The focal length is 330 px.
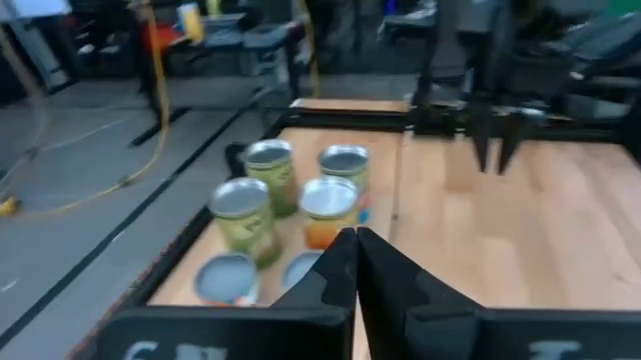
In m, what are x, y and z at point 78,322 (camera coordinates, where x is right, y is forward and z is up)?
(-1.013, 1.327, -0.577)

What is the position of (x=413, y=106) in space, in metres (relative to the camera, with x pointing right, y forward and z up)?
(0.213, 0.771, 0.183)

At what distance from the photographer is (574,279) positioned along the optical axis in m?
0.406

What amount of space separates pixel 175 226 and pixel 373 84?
2167 mm

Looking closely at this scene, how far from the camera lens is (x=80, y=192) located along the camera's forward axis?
6.955 ft

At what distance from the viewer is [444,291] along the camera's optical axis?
6.4cm

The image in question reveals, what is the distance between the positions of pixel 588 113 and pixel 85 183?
267.3 cm

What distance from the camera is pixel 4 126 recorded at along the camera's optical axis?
312.7cm

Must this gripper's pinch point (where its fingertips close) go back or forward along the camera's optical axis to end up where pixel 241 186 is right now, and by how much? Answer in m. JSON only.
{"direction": "forward", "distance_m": 0.280}

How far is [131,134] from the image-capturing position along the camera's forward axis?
2793 millimetres

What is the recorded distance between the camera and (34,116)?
3.299m

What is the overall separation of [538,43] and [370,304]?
1.226 ft

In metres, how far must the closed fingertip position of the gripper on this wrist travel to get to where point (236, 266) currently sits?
0.271

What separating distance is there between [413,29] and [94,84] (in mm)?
4439

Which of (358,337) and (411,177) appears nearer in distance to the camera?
(358,337)

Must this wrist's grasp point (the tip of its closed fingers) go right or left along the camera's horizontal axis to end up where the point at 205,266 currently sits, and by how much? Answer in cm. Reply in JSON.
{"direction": "left", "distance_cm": 13.8}

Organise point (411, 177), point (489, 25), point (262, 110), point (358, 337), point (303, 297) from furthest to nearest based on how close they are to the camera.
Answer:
point (262, 110) > point (411, 177) > point (489, 25) > point (358, 337) > point (303, 297)

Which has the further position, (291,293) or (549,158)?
(549,158)

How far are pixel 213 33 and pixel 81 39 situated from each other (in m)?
1.013

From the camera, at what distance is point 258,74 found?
3.054m

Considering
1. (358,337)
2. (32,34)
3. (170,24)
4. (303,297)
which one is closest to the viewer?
(303,297)

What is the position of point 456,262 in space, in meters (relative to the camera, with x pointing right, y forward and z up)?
(0.182, 0.444, -0.109)

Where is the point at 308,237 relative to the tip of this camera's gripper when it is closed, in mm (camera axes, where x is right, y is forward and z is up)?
(-27, 257, -42)

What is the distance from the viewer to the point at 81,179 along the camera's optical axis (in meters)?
2.260

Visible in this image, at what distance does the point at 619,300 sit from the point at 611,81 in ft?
1.945

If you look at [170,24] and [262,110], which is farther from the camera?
[262,110]

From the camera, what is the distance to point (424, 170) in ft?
2.042
